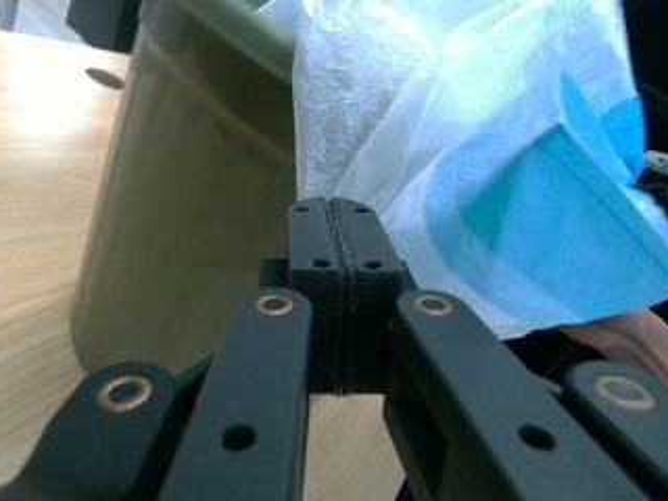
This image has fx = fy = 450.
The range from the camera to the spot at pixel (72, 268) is eleven inches.
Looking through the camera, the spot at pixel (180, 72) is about five inches away.
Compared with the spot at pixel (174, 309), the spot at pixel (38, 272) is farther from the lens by three inches.
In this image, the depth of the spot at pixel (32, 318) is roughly nine inches.
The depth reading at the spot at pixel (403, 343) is three inches.
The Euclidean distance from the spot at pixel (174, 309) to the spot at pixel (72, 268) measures five inches.
